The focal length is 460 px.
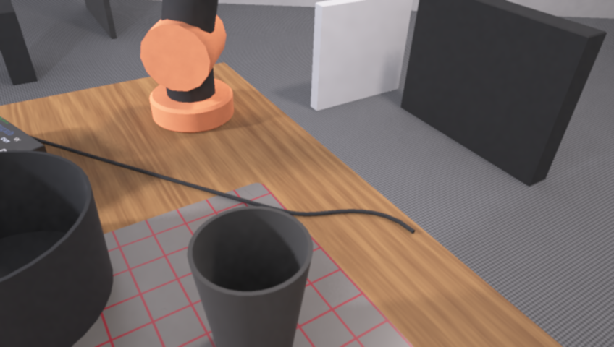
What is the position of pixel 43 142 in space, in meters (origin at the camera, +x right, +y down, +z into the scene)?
(-0.331, -0.040, 0.583)

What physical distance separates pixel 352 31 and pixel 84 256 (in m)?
1.93

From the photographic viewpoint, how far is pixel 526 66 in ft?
5.43

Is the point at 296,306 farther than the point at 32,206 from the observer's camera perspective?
No

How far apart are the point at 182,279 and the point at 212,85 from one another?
0.30 metres

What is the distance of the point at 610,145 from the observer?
2074 millimetres

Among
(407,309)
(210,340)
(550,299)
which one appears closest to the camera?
(210,340)

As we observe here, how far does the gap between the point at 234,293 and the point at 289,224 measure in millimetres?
73

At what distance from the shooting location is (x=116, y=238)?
454mm

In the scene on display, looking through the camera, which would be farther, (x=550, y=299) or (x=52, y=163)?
(x=550, y=299)

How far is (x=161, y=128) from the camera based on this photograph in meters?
0.63

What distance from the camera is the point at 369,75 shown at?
7.548 feet

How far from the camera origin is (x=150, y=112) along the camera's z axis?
662 millimetres

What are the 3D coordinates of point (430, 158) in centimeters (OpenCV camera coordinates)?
(51.6, -6.2, 193.5)

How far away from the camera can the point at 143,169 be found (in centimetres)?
54.2

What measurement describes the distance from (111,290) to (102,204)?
0.416 ft

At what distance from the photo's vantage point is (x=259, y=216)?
1.087 ft
